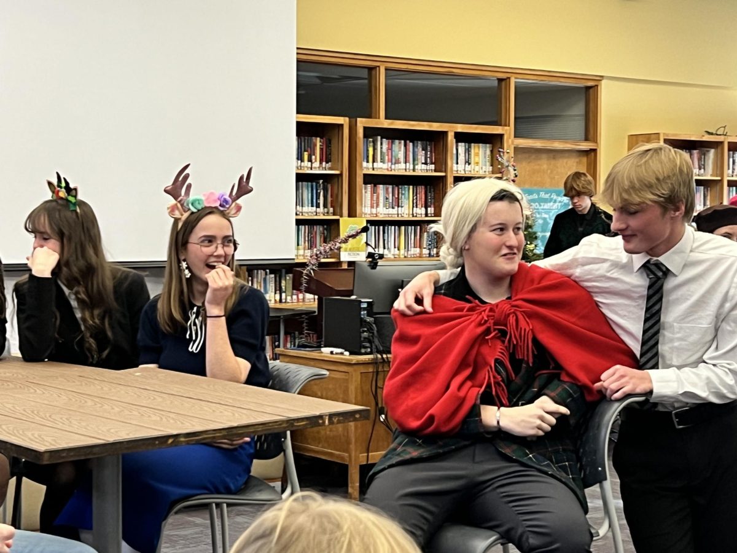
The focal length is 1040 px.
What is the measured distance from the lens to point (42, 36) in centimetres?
573

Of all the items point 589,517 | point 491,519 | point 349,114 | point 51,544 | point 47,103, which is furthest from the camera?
point 349,114

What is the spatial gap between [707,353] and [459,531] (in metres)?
0.73

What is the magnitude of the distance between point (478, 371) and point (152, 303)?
1.05 meters

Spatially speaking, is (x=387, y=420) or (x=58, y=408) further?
(x=387, y=420)

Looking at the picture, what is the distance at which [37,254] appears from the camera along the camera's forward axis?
3.22 m

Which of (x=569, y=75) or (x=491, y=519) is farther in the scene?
(x=569, y=75)

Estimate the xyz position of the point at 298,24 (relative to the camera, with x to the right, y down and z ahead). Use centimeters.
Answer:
(-49, -175, 729)

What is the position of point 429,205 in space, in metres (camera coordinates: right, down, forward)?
(0.47, -0.55, 8.09)

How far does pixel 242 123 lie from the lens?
21.3ft

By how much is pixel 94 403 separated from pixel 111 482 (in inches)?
7.2

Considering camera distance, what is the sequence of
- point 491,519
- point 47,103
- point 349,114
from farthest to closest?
1. point 349,114
2. point 47,103
3. point 491,519

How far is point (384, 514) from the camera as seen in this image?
94 cm

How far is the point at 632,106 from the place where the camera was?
359 inches

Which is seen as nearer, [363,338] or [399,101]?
[363,338]

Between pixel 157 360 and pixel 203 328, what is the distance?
209 millimetres

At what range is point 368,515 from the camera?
33.9 inches

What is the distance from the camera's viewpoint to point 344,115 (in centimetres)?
782

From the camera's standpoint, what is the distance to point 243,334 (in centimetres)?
294

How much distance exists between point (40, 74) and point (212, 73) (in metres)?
1.06

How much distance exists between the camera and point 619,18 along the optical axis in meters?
8.92

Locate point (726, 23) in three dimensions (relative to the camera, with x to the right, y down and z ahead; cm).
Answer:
(328, -232, 959)

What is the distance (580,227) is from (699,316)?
5.26 meters
